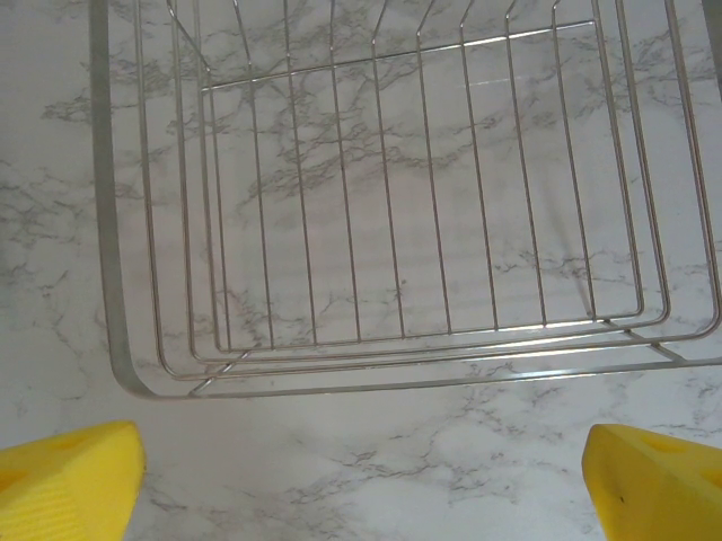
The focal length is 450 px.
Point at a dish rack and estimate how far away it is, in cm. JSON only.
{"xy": [385, 194], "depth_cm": 32.7}
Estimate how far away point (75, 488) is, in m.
0.07
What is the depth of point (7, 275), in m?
0.36
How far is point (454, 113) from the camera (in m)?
0.32
